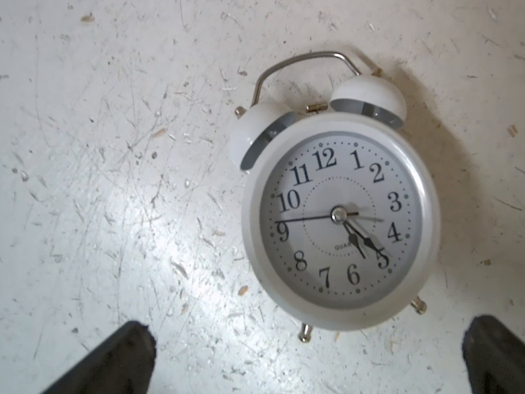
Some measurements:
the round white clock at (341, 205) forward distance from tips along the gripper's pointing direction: 5.3 cm
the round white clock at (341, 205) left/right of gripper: right
